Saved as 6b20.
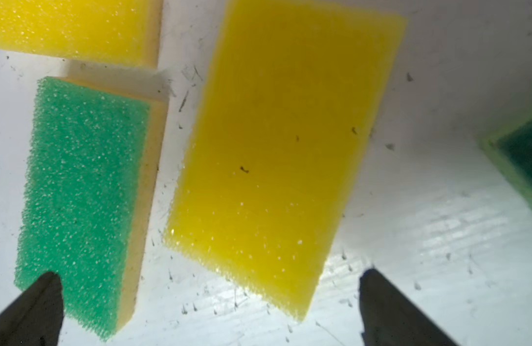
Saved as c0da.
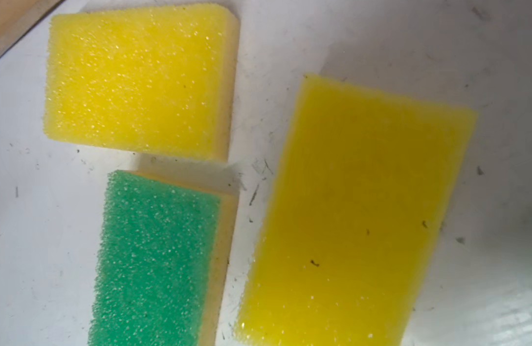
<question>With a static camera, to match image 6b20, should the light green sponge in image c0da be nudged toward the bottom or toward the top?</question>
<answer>toward the top</answer>
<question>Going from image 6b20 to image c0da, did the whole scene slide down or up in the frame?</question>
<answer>down</answer>
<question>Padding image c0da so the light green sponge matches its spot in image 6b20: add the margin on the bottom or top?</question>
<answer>bottom</answer>
